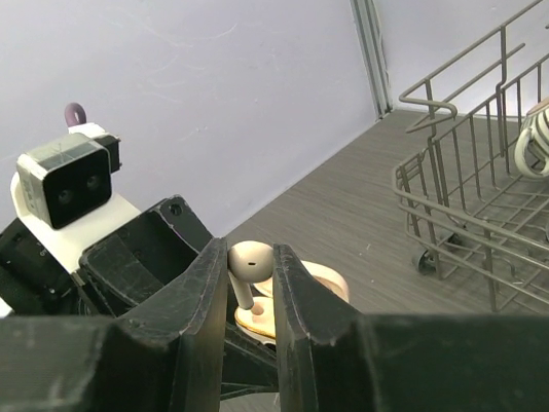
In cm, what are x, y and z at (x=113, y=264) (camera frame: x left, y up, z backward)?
(8.3, -3.0, -20.2)

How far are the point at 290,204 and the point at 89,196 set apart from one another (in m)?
0.527

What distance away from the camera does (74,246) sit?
217 mm

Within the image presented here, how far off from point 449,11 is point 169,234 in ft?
2.357

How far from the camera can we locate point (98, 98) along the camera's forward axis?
23.93 inches

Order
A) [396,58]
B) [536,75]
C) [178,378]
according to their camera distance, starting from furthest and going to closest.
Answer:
[396,58] → [536,75] → [178,378]

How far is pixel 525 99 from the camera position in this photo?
2.294 ft

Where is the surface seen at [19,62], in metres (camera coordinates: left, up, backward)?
(0.353, 0.199, -0.536)

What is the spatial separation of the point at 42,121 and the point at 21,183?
0.438 m

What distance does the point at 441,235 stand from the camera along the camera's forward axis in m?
0.524

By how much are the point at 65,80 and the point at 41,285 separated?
0.423 metres

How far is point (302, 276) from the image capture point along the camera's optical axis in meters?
0.108

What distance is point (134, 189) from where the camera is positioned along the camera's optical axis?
0.681 m

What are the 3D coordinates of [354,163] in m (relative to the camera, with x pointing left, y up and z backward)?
(-0.150, 0.080, -0.770)

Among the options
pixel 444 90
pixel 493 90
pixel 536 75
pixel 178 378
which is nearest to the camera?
pixel 178 378

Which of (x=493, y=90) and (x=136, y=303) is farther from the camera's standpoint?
(x=493, y=90)

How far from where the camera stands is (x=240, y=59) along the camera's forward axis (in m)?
0.727

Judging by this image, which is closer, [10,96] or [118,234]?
[118,234]

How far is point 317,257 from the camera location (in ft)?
1.957

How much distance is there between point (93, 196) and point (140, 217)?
2.9 cm

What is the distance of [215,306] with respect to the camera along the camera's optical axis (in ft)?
0.322

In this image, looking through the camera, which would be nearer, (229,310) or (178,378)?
(178,378)

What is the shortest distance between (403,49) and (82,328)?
92.6 cm
